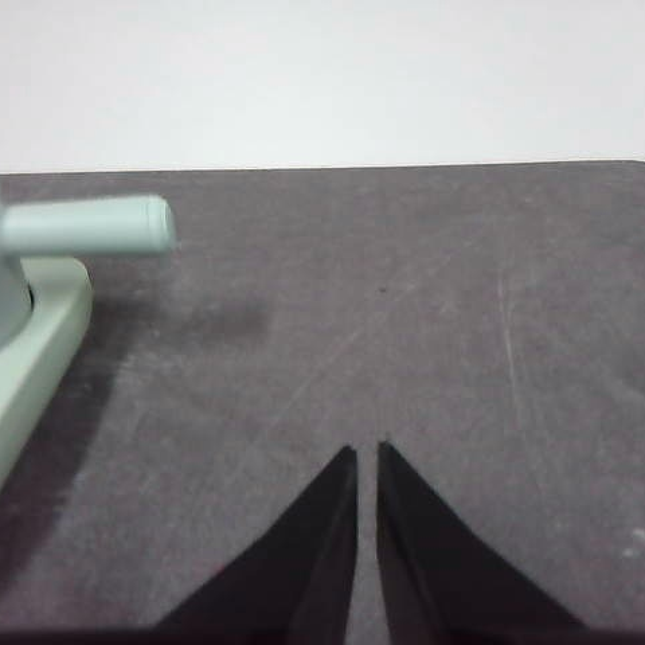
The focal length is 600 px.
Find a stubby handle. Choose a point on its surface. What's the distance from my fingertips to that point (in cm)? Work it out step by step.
Where the fingertips would meet: pixel (369, 465), depth ≈ 12.3 cm
Stubby handle: pixel (133, 225), depth ≈ 30.2 cm
Forward = object depth - fingertip depth = 30.2 - 12.3 = 17.9 cm
Right of the fingertips ≈ -11.6 cm
Down from the fingertips ≈ -7.7 cm
Distance = sqrt(forward^2 + right^2 + down^2) = sqrt(17.9^2 + (-11.6)^2 + (-7.7)^2) = 22.7 cm
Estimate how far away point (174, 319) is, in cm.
43.5
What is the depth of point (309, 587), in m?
0.074
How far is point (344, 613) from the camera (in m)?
0.105
